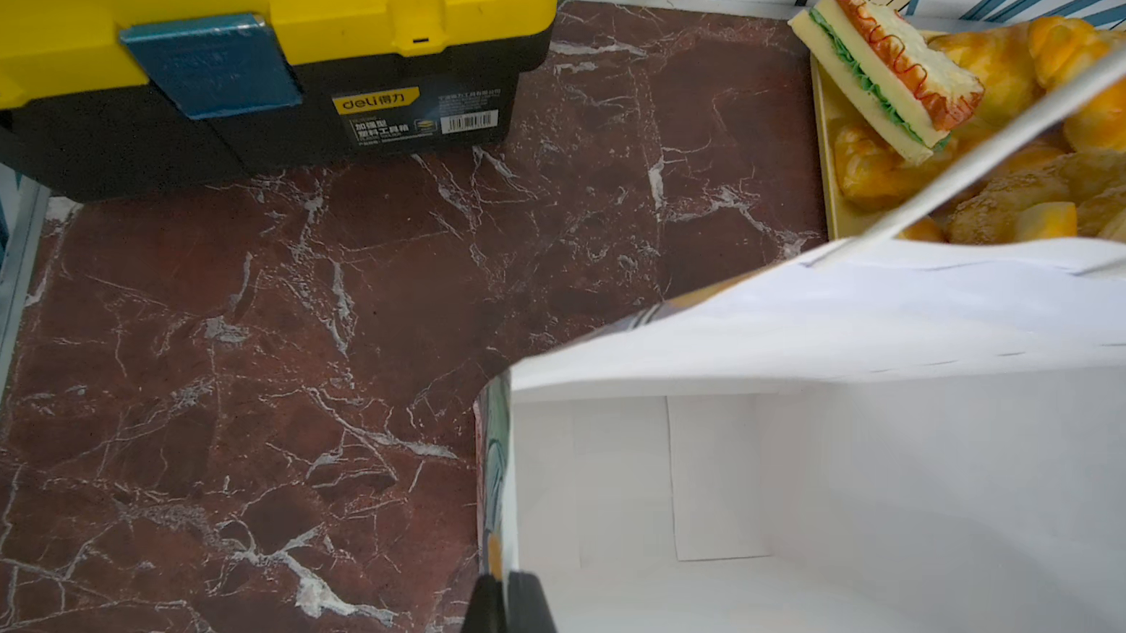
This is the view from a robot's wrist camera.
To slide the layered sandwich at (913, 92) away from the centre of the photo, which side of it should you push on, right or left?
Answer:
Left
If only the left half of the picture were kept, would the part of the yellow-and-black toolbox at (141, 38) be cropped out?
Answer:
No
Does the right half of the photo contain less or more of the yellow-and-black toolbox at (141, 38) than the left half?
Answer:
Less
